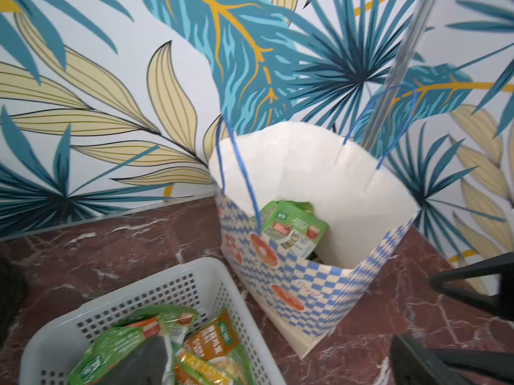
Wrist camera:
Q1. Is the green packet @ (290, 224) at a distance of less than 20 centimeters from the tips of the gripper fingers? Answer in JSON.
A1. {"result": false}

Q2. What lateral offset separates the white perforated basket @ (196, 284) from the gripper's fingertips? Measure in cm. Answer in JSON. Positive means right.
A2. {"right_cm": -14.5}

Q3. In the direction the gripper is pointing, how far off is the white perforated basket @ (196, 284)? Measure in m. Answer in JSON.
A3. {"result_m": 0.263}

